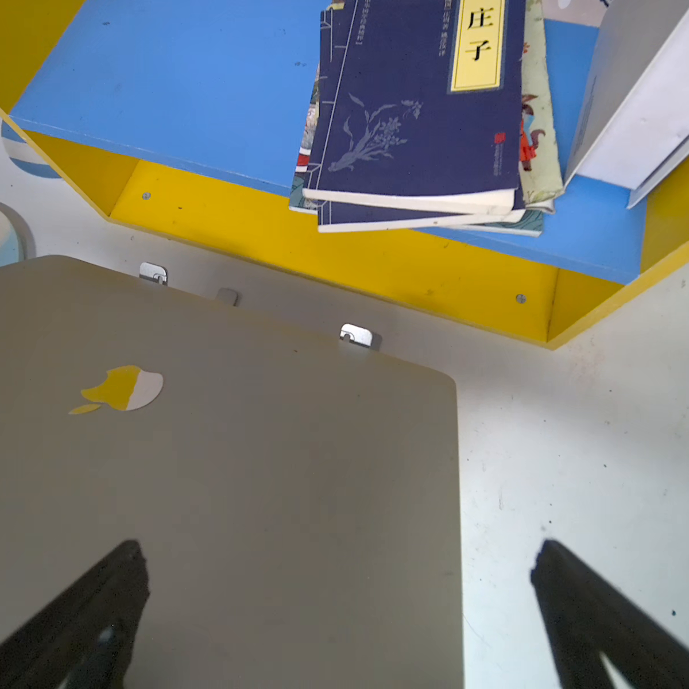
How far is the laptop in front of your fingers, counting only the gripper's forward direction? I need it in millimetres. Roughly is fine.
71 millimetres.

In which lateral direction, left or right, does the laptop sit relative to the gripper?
Left.

